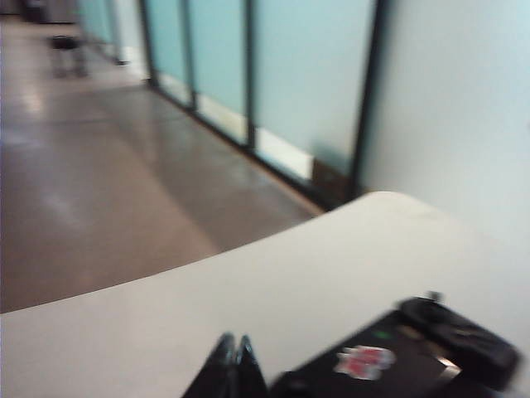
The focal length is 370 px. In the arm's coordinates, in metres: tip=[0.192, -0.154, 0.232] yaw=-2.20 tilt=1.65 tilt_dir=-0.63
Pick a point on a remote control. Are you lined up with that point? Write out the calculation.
Remote control: at (465, 338)
Going straight down, the gripper lands: below the picture
Offset right in the picture ≈ 0.180 m
Offset up in the picture ≈ 0.184 m
Picture right, in the arm's axes = (cos(yaw), sin(yaw)) = (cos(-2.20), sin(-2.20)) = (-0.589, -0.808)
Picture up, in the arm's axes = (-sin(yaw), cos(yaw)) = (0.808, -0.589)
Move = offset right × picture right + offset up × picture up = 0.180 × (-0.589, -0.808) + 0.184 × (0.808, -0.589) = (0.043, -0.254) m
Target = tip + move = (0.192, -0.154) + (0.043, -0.254) = (0.235, -0.408) m
Length of the move = √(0.043² + (-0.254)²) = 0.258 m
Lined up (within 0.02 m)? 0.258 ≥ 0.02, so no
